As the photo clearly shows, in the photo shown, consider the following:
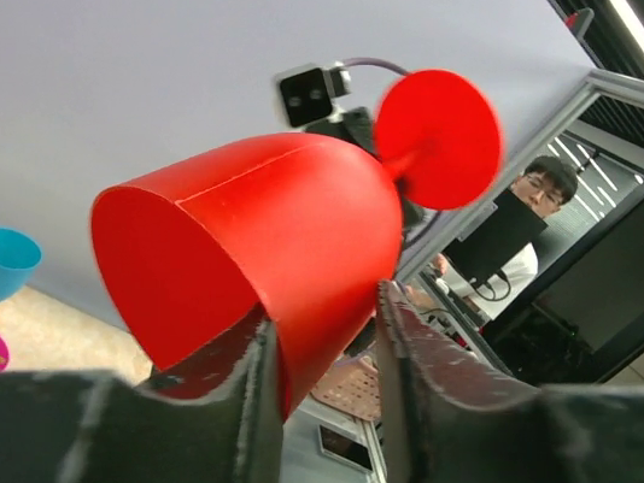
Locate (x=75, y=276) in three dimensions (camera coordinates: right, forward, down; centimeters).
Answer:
(-46.7, 89.8, 6.6)

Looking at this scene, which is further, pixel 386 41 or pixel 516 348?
pixel 516 348

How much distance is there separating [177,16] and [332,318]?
0.71 metres

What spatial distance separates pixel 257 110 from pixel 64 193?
36.4 centimetres

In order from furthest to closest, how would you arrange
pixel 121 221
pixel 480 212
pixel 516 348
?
pixel 516 348
pixel 480 212
pixel 121 221

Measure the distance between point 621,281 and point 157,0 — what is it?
15.333ft

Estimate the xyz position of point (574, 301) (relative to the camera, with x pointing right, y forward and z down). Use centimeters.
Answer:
(238.0, 438.3, 56.7)

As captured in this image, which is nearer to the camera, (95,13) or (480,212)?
(95,13)

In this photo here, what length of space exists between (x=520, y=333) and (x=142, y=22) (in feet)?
16.72

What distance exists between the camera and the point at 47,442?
0.03 metres

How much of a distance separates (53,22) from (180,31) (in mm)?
179

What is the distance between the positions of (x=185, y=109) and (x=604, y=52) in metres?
3.67

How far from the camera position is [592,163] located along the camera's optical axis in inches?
183.87

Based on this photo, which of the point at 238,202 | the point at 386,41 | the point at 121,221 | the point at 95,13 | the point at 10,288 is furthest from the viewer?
the point at 386,41

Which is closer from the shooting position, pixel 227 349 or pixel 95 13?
pixel 227 349

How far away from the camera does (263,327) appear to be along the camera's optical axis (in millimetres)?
104

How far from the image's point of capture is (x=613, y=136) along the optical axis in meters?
4.34

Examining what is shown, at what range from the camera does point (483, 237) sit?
1058mm

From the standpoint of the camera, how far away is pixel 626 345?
398.3 cm

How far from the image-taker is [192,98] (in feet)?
2.50

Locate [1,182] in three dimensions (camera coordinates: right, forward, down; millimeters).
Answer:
(-536, 788, -99)

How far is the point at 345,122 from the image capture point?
35.1cm

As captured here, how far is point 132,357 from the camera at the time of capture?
871mm
